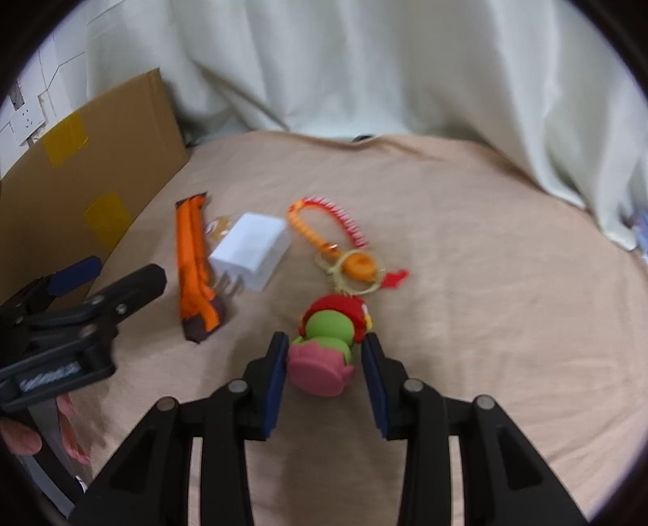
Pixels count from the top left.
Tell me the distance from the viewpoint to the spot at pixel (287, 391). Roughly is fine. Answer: 118 millimetres
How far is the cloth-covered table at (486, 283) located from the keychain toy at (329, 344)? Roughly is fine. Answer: 113 millimetres
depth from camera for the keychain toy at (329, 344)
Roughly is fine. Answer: 104 millimetres
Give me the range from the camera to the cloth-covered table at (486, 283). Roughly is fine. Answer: 140 millimetres
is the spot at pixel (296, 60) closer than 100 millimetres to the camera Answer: no
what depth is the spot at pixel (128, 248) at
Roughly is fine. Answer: 205 millimetres
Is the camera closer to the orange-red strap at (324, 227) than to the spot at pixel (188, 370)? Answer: no
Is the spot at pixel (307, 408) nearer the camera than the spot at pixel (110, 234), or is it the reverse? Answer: the spot at pixel (307, 408)
